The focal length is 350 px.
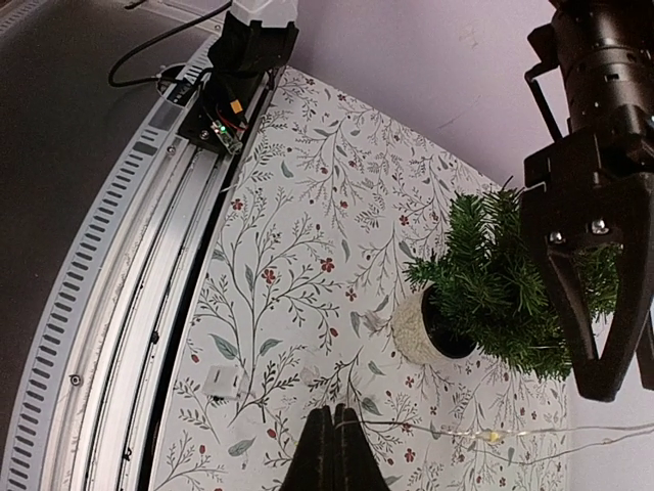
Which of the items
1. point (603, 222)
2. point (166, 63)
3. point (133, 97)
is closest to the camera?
point (603, 222)

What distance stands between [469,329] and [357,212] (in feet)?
0.753

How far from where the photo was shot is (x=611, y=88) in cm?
11.0

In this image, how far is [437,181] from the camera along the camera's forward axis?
0.610 meters

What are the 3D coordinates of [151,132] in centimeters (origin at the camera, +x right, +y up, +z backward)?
(-21.8, 13.7, -37.8)

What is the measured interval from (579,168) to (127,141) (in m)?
0.430

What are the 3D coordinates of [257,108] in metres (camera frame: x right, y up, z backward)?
(-0.104, 0.196, -0.476)

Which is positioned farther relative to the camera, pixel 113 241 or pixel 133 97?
pixel 133 97

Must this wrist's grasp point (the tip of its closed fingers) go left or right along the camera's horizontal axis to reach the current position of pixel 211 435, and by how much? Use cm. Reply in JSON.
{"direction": "left", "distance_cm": 11.0}

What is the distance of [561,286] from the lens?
0.373ft

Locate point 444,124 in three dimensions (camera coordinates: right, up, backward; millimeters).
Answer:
(250, 257, -696)

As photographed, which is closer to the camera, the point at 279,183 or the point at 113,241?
the point at 113,241

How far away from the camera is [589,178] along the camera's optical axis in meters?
0.100

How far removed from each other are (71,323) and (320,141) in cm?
40.7

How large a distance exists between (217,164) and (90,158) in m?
0.157

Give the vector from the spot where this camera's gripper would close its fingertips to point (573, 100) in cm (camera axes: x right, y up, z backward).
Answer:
(12.2, 12.4, -4.1)

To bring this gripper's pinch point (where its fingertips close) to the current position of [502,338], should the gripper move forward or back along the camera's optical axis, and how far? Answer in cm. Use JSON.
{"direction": "forward", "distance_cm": 16.1}

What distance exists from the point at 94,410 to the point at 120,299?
10.9 cm

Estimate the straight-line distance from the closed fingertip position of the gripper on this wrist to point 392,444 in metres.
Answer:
0.325

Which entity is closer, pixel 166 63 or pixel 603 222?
pixel 603 222

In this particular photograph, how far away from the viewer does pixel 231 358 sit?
0.319 m

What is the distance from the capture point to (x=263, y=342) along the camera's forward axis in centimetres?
34.2

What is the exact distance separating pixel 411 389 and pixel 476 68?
570 mm

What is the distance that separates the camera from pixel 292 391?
1.091ft

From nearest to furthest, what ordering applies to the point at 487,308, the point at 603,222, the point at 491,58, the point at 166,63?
the point at 603,222
the point at 487,308
the point at 166,63
the point at 491,58

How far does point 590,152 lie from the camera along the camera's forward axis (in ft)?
0.331

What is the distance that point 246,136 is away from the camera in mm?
445
